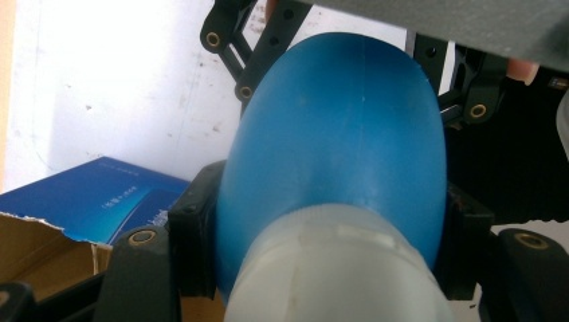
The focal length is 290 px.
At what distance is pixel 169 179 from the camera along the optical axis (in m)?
0.363

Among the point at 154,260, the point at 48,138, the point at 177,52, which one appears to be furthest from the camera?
the point at 48,138

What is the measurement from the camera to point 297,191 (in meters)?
0.068

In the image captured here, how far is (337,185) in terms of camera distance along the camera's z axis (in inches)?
2.62

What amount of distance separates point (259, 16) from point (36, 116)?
0.978 feet

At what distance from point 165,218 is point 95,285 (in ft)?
0.733

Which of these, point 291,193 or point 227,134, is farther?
point 227,134

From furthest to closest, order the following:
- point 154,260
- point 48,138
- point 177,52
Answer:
point 48,138
point 177,52
point 154,260

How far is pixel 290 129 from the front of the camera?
0.232 feet

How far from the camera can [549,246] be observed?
6.4cm

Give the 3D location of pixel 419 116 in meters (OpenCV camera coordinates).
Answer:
(0.035, -0.012, 0.075)

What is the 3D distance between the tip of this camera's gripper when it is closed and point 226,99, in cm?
26.0

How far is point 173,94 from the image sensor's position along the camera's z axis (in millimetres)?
346

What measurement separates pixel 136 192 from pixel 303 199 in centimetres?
28.8

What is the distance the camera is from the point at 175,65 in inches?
13.28

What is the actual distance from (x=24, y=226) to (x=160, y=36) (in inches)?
9.27

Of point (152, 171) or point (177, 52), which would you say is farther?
point (152, 171)

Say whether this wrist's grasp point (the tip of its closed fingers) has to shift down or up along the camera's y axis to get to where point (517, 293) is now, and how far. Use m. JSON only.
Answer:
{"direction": "down", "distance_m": 0.018}

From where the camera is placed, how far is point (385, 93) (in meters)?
0.073

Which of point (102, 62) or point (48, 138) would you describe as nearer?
point (102, 62)

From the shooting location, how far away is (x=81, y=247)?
1.115 ft

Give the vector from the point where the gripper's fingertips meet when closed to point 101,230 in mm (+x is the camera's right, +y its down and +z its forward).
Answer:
(-156, 47, 117)

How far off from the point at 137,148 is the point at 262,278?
0.364 m

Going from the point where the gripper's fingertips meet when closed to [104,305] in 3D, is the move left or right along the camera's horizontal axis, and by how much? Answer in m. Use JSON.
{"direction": "left", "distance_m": 0.041}

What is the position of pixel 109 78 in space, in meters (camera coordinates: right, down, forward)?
(-0.207, -0.098, 0.342)

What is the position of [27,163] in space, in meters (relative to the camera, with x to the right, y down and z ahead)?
(-0.331, 0.002, 0.372)
